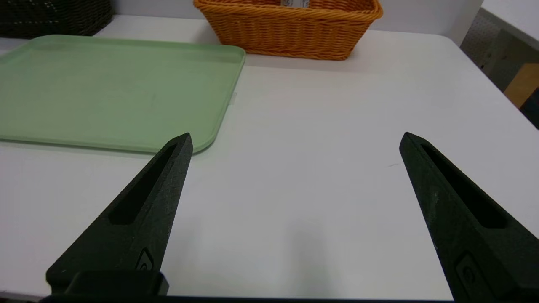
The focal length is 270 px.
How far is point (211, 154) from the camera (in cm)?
30.3
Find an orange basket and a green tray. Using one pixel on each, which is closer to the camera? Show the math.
Orange basket: pixel (317, 32), depth ≈ 42.9 cm
Green tray: pixel (115, 94), depth ≈ 38.0 cm
Comparison: 38.0 < 42.9
Closer: green tray
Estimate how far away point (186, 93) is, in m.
0.39
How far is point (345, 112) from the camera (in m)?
0.36
